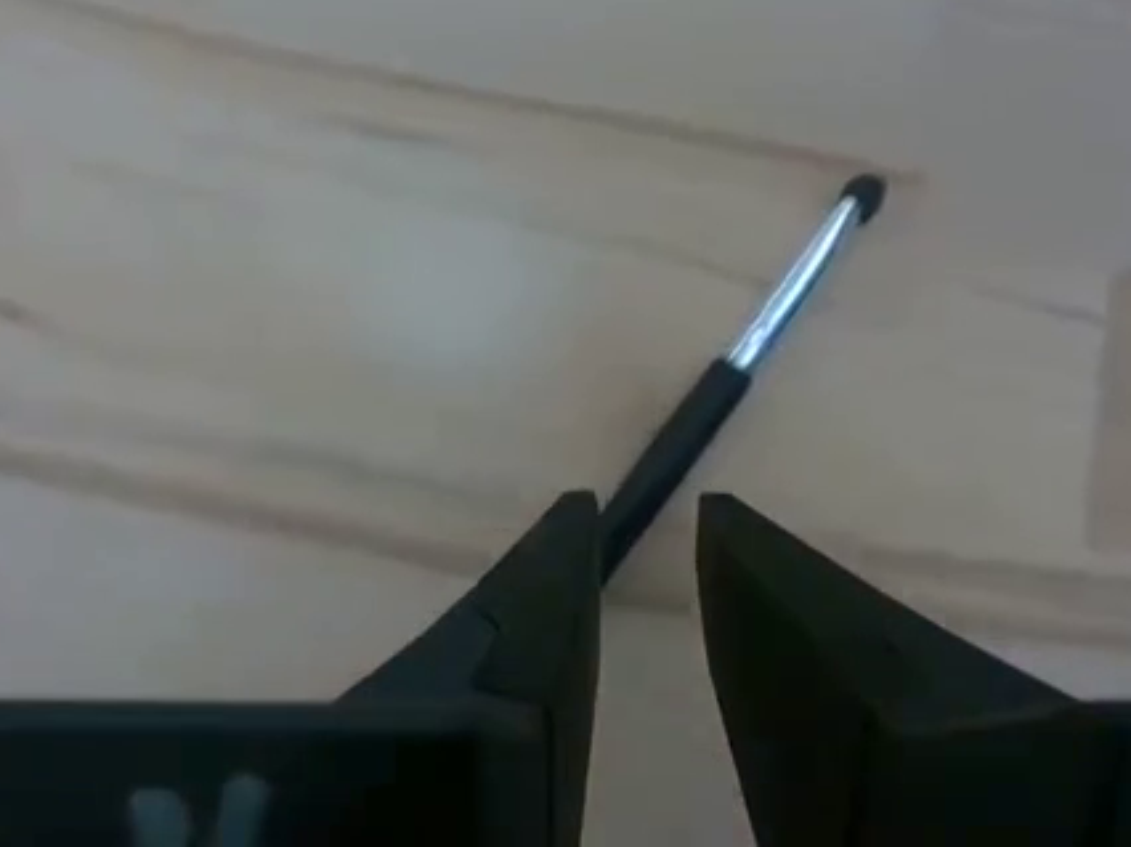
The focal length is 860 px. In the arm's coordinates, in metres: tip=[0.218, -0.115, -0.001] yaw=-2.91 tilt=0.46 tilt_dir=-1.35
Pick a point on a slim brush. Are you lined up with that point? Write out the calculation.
Slim brush: pixel (712, 404)
Spot straight below the gripper: (638, 511)
Error right in the image ≈ 0.011 m
Error up in the image ≈ 0.015 m
Image right, in the arm's axes = (cos(yaw), sin(yaw)) = (cos(-2.91), sin(-2.91)) = (-0.973, -0.230)
Image up, in the arm's axes = (-sin(yaw), cos(yaw)) = (0.230, -0.973)
Move = error right × image right + error up × image up = 0.011 × (-0.973, -0.230) + 0.015 × (0.230, -0.973) = (-0.007, -0.017) m
Target = tip + move = (0.218, -0.115) + (-0.007, -0.017) = (0.211, -0.132) m
Distance to move = √((-0.007)² + (-0.017)²) = 0.018 m
Lined up (within 0.02 m)? 0.018 < 0.02, so yes
